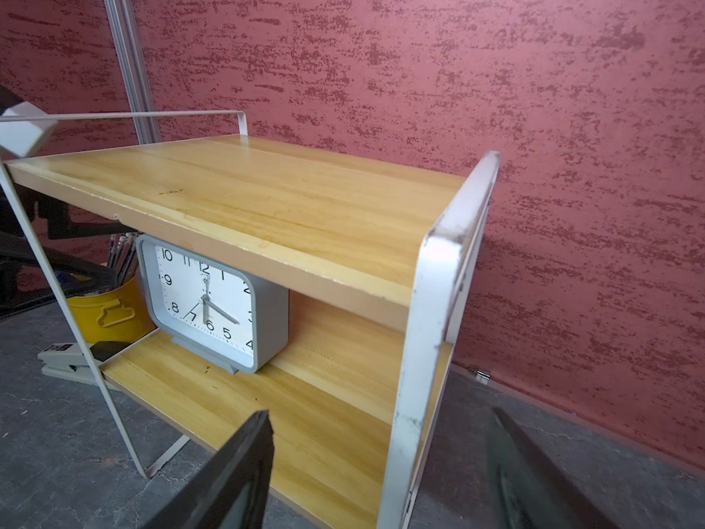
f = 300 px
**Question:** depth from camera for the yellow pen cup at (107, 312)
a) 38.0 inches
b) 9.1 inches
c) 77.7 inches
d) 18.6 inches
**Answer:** d

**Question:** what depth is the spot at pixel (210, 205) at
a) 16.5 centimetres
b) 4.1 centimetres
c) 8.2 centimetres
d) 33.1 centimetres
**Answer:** a

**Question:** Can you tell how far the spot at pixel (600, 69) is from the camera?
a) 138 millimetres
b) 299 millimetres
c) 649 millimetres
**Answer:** b

